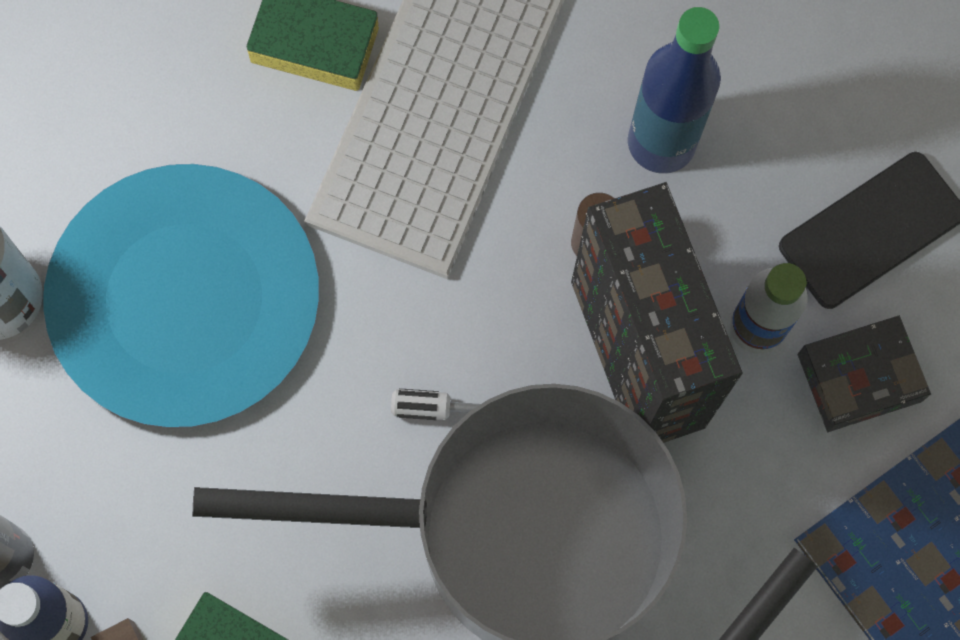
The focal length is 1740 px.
The breadth of the plate is about 0.23 m.
For the box near (653, 313) versus the plate, the deeper object is the plate.
Measured from the camera, the bottle near (769, 308) is 1.35 m away.
